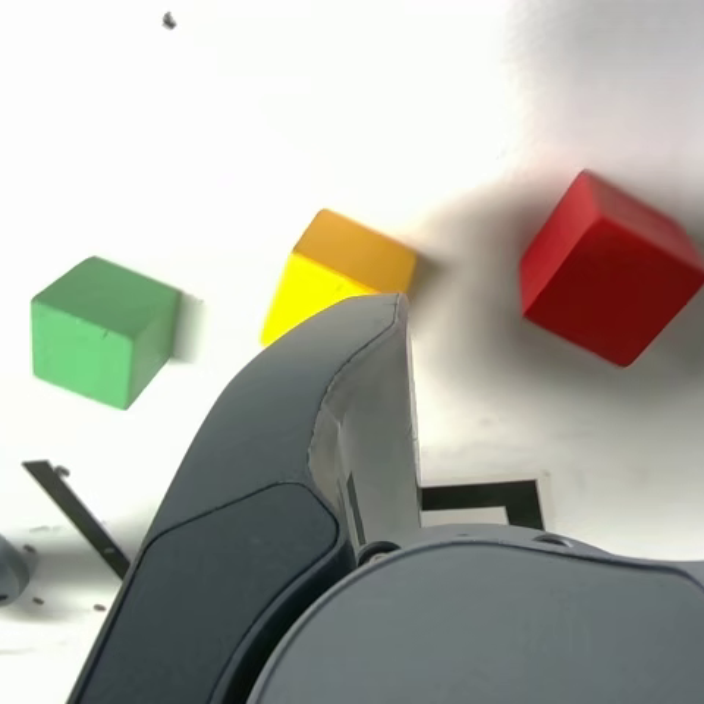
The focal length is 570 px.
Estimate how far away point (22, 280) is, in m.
0.253
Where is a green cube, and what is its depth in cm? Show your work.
Pixel: (101, 327)
Endpoints: (32, 304), (170, 357)
Apparent size = √((170 - 32)² + (357 - 304)²) = 148 px
Physical size ≈ 6.0 cm
Distance from the camera = focal length × physical size / apparent size = 570 × 6.0 / 148 = 23.1 cm
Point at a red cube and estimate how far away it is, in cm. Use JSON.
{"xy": [610, 266], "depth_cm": 16.8}
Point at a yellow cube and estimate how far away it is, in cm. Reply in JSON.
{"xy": [339, 272], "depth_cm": 18.4}
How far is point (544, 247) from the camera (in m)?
0.192
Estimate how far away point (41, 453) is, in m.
0.322
